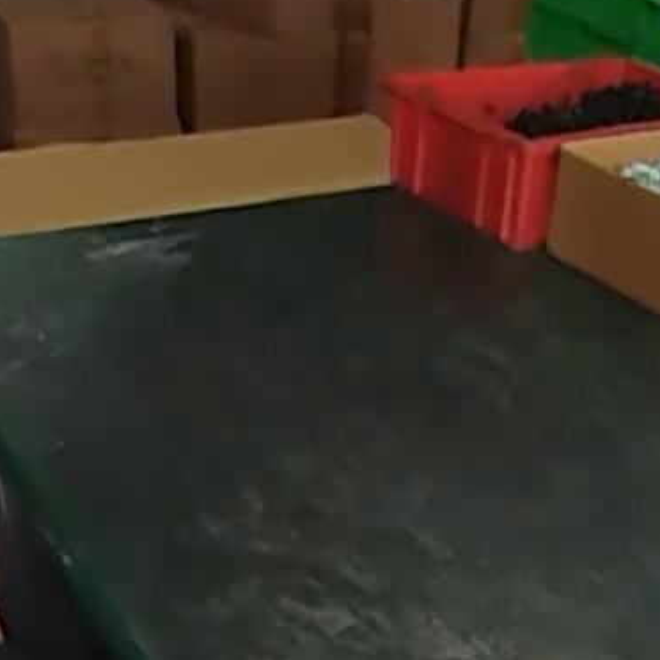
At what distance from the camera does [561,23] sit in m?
1.340

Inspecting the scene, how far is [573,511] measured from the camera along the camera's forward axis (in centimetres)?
38.8

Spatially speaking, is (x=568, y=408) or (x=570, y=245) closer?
(x=568, y=408)

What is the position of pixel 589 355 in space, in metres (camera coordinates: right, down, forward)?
(0.112, 0.011, 0.497)

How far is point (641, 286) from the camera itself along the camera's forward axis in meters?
0.550

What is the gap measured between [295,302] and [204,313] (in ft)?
0.138

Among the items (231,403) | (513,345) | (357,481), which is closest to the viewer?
(357,481)

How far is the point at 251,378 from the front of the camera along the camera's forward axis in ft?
1.525

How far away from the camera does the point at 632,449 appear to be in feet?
1.402

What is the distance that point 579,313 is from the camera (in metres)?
0.543

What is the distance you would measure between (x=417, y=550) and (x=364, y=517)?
0.075ft

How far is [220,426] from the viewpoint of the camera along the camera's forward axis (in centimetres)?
43.0

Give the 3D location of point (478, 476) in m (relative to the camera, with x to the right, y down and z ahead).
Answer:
(0.052, 0.051, 0.402)

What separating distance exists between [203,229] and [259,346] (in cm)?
13.8

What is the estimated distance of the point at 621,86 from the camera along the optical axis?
0.752 m

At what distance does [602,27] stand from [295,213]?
753 millimetres

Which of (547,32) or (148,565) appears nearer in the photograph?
(148,565)

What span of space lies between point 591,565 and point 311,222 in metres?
0.314

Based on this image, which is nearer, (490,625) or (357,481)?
(490,625)

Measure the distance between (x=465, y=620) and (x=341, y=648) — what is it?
3.8 centimetres

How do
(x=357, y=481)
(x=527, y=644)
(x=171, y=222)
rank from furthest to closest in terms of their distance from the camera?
(x=171, y=222) → (x=357, y=481) → (x=527, y=644)

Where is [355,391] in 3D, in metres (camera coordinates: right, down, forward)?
(0.010, 0.024, 0.460)

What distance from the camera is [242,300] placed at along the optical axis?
1.752ft
